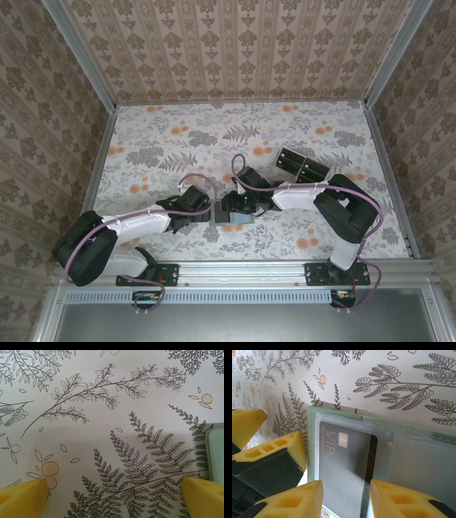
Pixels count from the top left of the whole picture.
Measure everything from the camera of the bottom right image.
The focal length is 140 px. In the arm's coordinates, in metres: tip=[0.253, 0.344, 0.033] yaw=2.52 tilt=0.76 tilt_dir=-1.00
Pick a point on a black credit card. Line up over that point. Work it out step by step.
Black credit card: at (344, 462)
Going straight down, the gripper lands at: (362, 475)
Offset right in the picture ≈ -0.017 m
Offset up in the picture ≈ 0.007 m
Picture right, in the arm's axes = (cos(yaw), sin(yaw)) = (cos(2.52), sin(2.52)) = (-0.813, 0.582)
Picture up, in the arm's axes = (-sin(yaw), cos(yaw)) = (-0.582, -0.813)
Move = offset right × picture right + offset up × picture up = -0.017 × (-0.813, 0.582) + 0.007 × (-0.582, -0.813) = (0.010, -0.016) m
New position = tip + move = (0.253, 0.344) + (0.010, -0.016) = (0.263, 0.328) m
Length of the move = √(0.010² + (-0.016)²) = 0.019 m
Already lined up (within 0.02 m)? 0.019 < 0.02, so yes
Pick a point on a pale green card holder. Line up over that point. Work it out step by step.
Pale green card holder: at (311, 440)
Going straight down, the gripper lands at: (362, 475)
Offset right in the picture ≈ -0.058 m
Offset up in the picture ≈ 0.021 m
Picture right, in the arm's axes = (cos(yaw), sin(yaw)) = (cos(2.52), sin(2.52)) = (-0.813, 0.582)
Picture up, in the arm's axes = (-sin(yaw), cos(yaw)) = (-0.582, -0.813)
Move = offset right × picture right + offset up × picture up = -0.058 × (-0.813, 0.582) + 0.021 × (-0.582, -0.813) = (0.035, -0.051) m
New position = tip + move = (0.253, 0.344) + (0.035, -0.051) = (0.288, 0.293) m
Length of the move = √(0.035² + (-0.051)²) = 0.062 m
Already lined up (within 0.02 m)? 0.062 ≥ 0.02, so no
